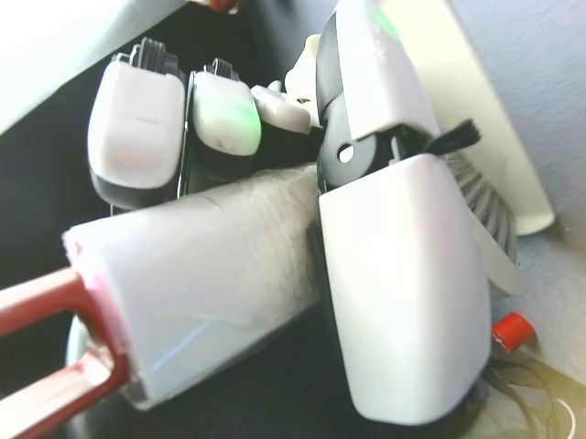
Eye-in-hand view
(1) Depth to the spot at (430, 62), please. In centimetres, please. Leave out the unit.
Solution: 16.9
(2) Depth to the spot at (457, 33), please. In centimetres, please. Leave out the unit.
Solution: 14.4
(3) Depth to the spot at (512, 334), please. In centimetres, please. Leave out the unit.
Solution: 27.9
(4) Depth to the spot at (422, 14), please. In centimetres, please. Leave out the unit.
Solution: 15.6
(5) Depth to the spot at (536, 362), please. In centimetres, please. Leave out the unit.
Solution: 30.7
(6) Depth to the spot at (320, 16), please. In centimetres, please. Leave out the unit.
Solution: 28.0
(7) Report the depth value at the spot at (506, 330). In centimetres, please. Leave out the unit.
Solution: 28.3
